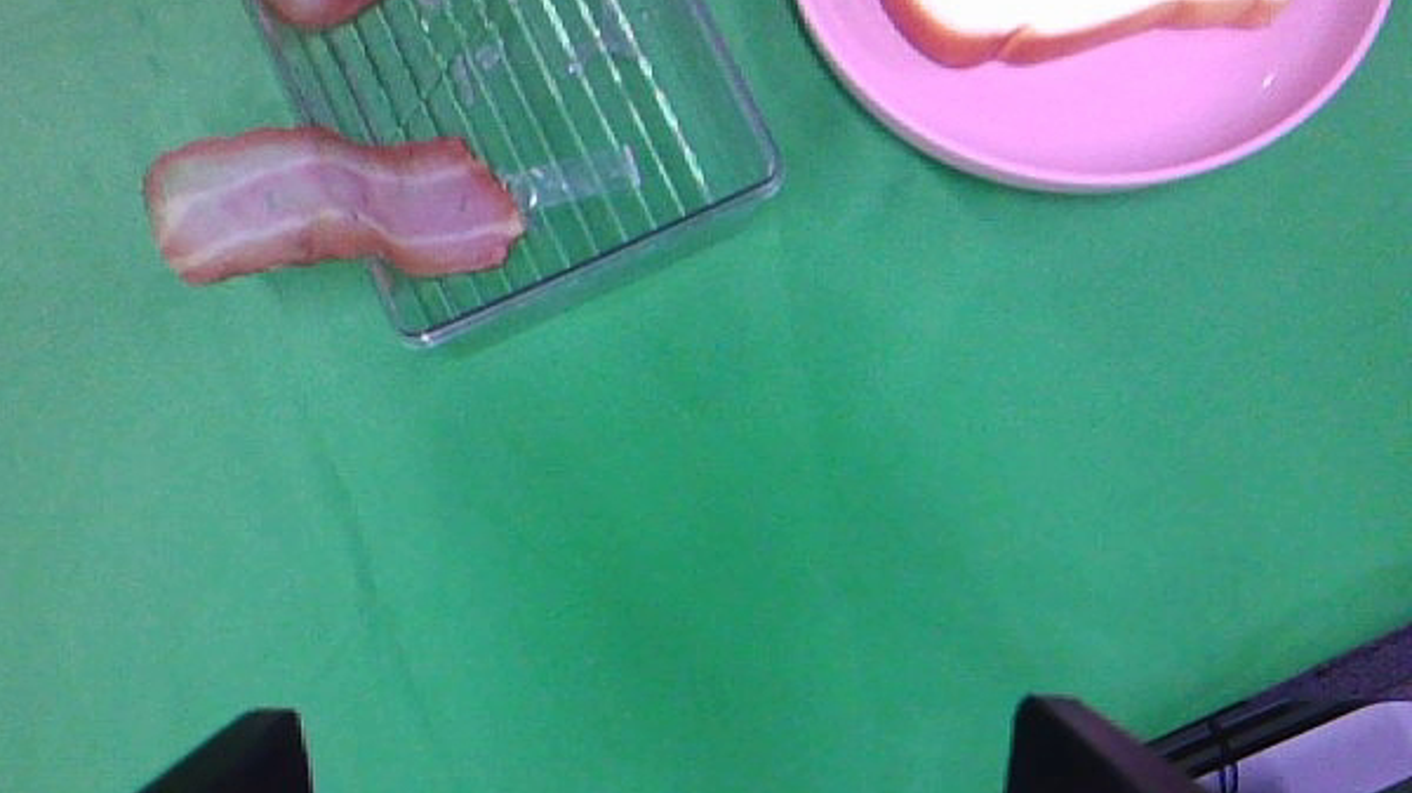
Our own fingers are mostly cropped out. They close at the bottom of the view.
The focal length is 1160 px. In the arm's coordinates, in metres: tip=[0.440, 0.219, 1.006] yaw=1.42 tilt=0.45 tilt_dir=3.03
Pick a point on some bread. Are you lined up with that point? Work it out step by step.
Bread: pixel (970, 15)
Spot straight below the gripper: (646, 641)
Gap right in the image ~ 0.104 m
Gap up in the image ~ 0.212 m
Image right, in the arm's axes = (cos(yaw), sin(yaw)) = (cos(1.42), sin(1.42)) = (0.150, 0.989)
Image up, in the arm's axes = (-sin(yaw), cos(yaw)) = (-0.989, 0.150)
Move = gap right * image right + gap up * image up = 0.104 * (0.150, 0.989) + 0.212 * (-0.989, 0.150) = (-0.194, 0.135) m
Goal = tip + move = (0.440, 0.219) + (-0.194, 0.135) = (0.246, 0.354) m
Length of the move = sqrt((-0.194)**2 + 0.135**2) = 0.236 m
Lined up (within 0.02 m)? 0.236 >= 0.02, so no
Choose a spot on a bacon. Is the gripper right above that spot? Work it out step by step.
Bacon: pixel (260, 201)
Spot straight below the gripper: (646, 641)
Gap right in the image ~ -0.117 m
Gap up in the image ~ 0.130 m
Image right, in the arm's axes = (cos(yaw), sin(yaw)) = (cos(1.42), sin(1.42)) = (0.150, 0.989)
Image up, in the arm's axes = (-sin(yaw), cos(yaw)) = (-0.989, 0.150)
Move = gap right * image right + gap up * image up = -0.117 * (0.150, 0.989) + 0.130 * (-0.989, 0.150) = (-0.146, -0.096) m
Goal = tip + move = (0.440, 0.219) + (-0.146, -0.096) = (0.294, 0.123) m
Length of the move = sqrt((-0.146)**2 + (-0.096)**2) = 0.175 m
Lined up (within 0.02 m)? 0.175 >= 0.02, so no
